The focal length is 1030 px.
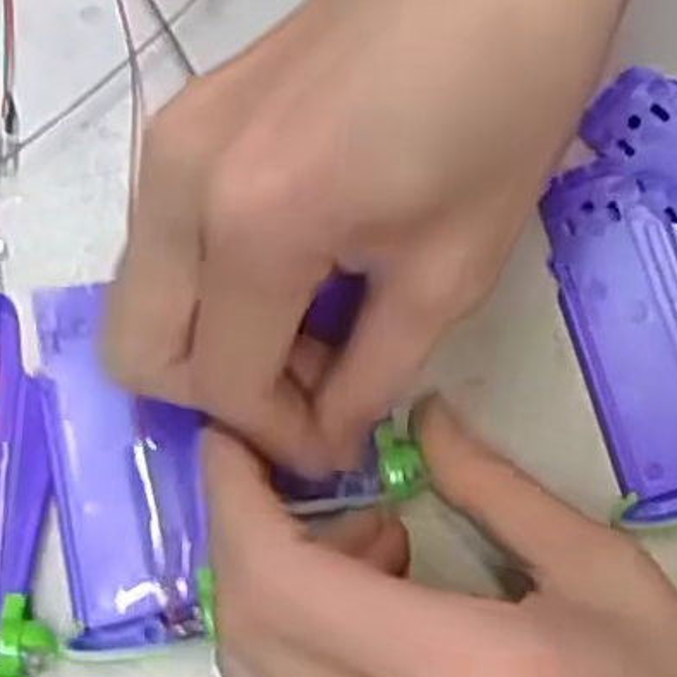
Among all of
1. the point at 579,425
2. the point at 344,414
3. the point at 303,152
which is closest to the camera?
the point at 303,152

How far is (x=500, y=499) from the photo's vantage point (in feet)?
0.731

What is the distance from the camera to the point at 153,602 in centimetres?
23.1

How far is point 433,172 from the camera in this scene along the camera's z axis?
18.3 cm

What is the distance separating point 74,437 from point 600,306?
5.20 inches

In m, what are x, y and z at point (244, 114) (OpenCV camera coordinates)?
(-0.016, -0.038, 0.178)

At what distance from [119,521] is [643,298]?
0.137 meters

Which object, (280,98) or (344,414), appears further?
(344,414)

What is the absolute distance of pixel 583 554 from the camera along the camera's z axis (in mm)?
212

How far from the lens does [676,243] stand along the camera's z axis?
10.03 inches

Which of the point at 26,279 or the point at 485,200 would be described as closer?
the point at 485,200

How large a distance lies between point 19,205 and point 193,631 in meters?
0.116

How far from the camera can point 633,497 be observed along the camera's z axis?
0.244 m

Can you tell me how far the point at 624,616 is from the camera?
0.199 m

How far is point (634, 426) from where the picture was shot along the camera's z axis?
9.83 inches

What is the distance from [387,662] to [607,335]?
4.42 inches

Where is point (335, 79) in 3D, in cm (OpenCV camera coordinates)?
(-0.1, -4.4, 18.0)

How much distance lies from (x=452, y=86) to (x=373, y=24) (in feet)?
0.058

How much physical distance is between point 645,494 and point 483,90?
110mm

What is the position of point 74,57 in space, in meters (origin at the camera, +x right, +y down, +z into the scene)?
(-0.069, -0.073, 0.271)

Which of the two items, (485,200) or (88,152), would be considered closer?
(485,200)

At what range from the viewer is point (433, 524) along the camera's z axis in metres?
0.244

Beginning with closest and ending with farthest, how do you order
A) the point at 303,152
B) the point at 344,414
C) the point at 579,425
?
1. the point at 303,152
2. the point at 344,414
3. the point at 579,425
